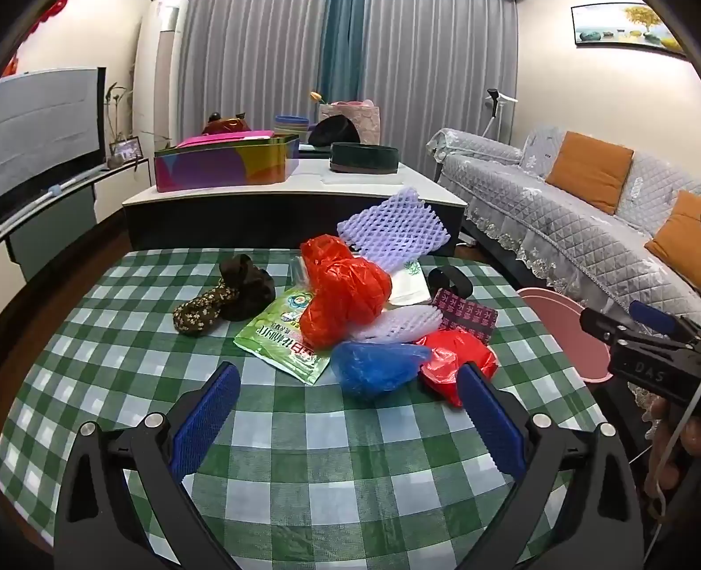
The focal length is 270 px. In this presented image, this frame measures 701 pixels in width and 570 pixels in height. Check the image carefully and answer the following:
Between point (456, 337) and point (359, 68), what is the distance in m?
2.208

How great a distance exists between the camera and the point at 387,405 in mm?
210

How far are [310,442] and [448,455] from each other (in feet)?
0.349

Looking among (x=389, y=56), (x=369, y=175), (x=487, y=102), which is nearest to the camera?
(x=369, y=175)

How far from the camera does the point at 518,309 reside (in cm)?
33.3

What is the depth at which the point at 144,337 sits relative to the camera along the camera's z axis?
0.237 metres

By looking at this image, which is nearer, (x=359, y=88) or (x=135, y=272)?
(x=135, y=272)

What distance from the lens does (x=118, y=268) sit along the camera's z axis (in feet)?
1.125

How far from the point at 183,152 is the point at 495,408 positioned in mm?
486

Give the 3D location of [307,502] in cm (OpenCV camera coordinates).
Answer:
(-2.8, 14.4, 13.6)

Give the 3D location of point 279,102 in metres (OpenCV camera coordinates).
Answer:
(-0.549, -1.416, 1.720)

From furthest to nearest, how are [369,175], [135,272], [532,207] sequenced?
[532,207] → [369,175] → [135,272]

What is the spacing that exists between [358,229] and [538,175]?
5.793 feet

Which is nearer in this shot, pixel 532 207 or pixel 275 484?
pixel 275 484

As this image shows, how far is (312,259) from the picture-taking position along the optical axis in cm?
29.2

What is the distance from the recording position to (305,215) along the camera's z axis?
1.269 feet

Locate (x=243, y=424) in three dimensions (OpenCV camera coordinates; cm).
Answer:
(-8.4, 10.9, 18.1)

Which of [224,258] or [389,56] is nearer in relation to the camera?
[224,258]

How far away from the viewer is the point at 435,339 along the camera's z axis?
0.785ft

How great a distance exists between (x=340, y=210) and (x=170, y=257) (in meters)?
0.287

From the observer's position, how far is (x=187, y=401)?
0.072m

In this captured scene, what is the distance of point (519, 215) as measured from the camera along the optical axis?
0.886 m

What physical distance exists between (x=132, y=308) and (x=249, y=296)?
0.580 ft
